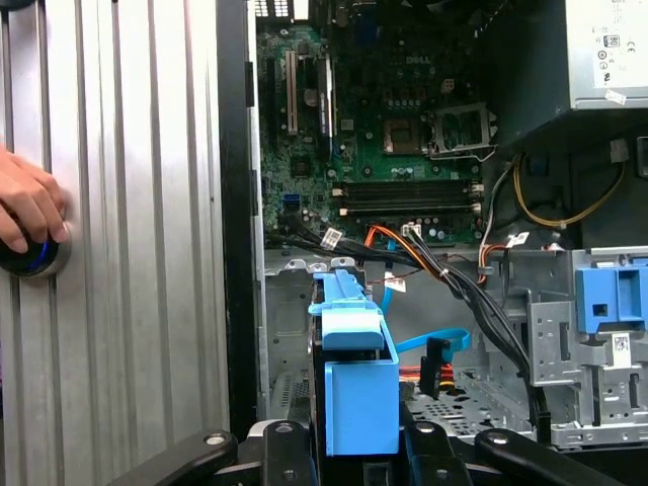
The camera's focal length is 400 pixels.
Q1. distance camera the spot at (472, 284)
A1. Estimated at 37 cm.

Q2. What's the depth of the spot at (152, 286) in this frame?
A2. It's 44 cm away.

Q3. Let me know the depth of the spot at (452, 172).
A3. It's roughly 44 cm from the lens.

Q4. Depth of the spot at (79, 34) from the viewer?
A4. Depth: 44 cm.

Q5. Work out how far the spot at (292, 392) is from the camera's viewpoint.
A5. 37 cm from the camera.

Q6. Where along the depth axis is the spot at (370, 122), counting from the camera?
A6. That's 43 cm.

